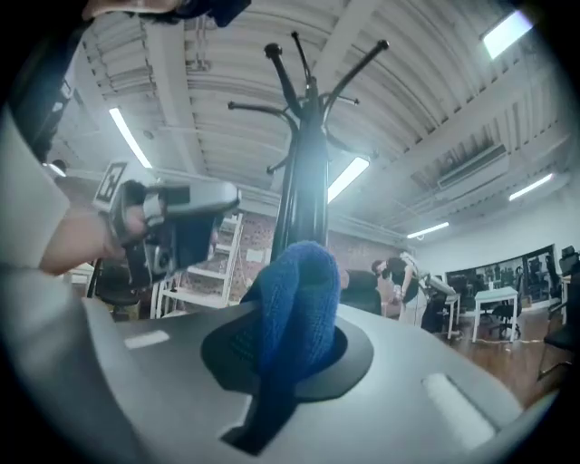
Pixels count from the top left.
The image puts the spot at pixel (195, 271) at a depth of 1.69 m.
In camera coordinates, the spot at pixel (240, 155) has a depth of 2.20 m.
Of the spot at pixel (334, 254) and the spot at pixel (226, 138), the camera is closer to the spot at pixel (226, 138).
